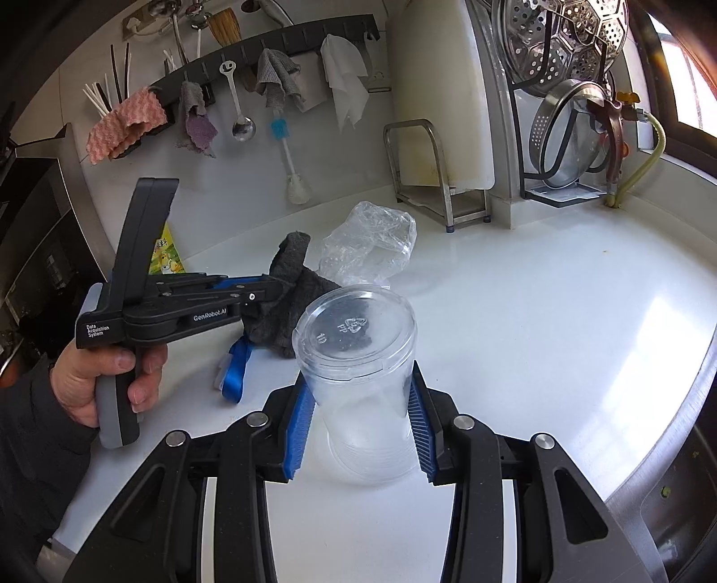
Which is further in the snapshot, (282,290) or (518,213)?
(518,213)

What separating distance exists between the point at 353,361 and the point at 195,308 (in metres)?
0.117

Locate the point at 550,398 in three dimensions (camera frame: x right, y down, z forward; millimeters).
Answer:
(131, 64, 149)

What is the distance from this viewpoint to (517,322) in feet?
0.702

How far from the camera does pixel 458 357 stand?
0.667 ft

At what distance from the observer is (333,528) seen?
4.75 inches

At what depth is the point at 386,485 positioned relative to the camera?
138 mm

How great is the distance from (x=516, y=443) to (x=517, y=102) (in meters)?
0.400

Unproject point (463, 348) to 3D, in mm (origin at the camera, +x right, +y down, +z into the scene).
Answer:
(83, 34, 210)

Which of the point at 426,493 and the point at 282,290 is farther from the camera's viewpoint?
the point at 282,290

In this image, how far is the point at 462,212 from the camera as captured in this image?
0.377 m

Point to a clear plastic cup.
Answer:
[358,350]

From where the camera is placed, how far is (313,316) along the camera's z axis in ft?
0.363

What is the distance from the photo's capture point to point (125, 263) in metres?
0.118

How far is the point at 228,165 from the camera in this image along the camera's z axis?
0.448 metres

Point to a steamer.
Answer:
(568, 89)

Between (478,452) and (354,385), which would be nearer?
(478,452)

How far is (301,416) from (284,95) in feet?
1.504

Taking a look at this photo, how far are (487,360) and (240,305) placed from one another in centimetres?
18.8
